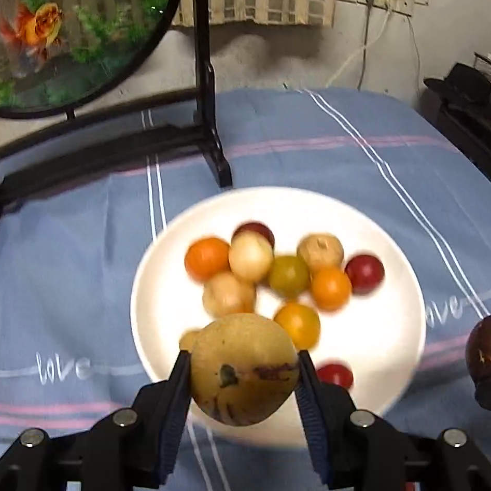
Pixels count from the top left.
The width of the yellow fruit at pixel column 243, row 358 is thirty-seven millimetres.
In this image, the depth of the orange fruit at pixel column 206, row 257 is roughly two hundred sixty-seven millimetres.
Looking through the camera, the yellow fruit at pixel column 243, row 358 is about one hundred one millimetres away.
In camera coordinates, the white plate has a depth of two hundred sixty-three millimetres.
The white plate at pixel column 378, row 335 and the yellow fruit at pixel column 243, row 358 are two hundred four millimetres apart.
